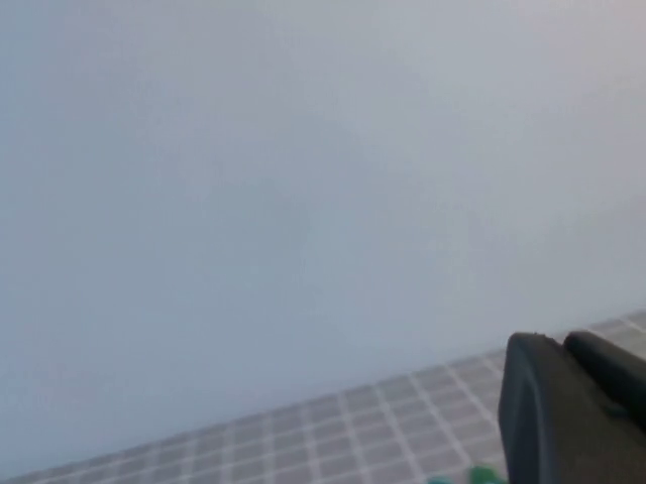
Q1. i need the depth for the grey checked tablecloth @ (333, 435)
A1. Maybe 28.0 inches.

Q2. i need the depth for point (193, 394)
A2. Maybe 31.3 inches.

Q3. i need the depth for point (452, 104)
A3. Maybe 29.3 inches.

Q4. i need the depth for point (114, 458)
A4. Maybe 31.4 inches.

